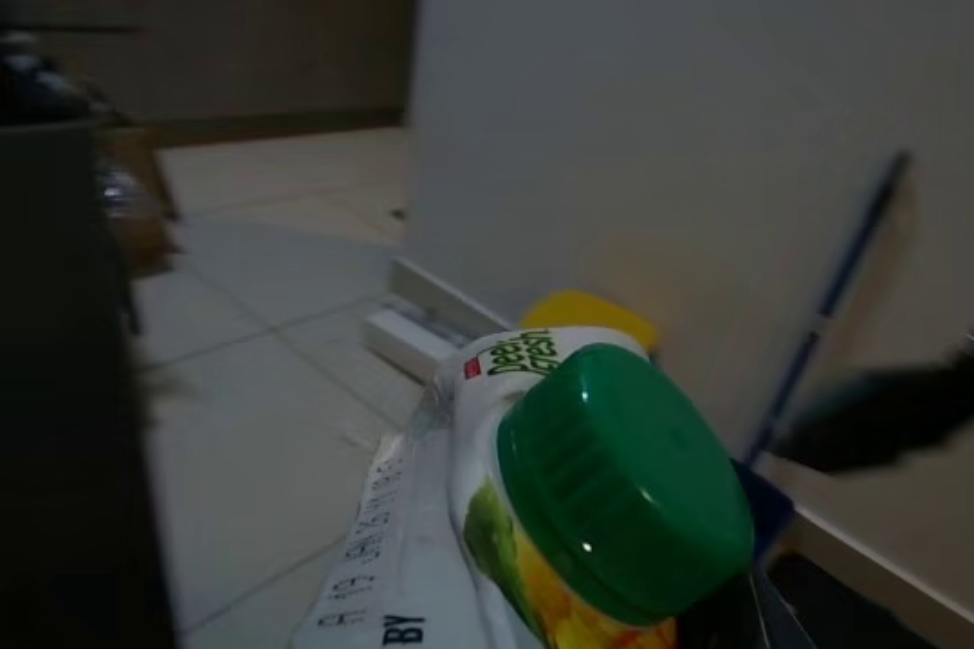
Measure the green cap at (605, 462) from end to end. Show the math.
Actual size ≈ 2.6 cm
Edges: (547, 378), (699, 598)
Apparent size = √((699 − 547)² + (598 − 378)²) = 267 px
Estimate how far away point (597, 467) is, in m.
0.066
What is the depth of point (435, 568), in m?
0.067
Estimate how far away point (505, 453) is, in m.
0.071
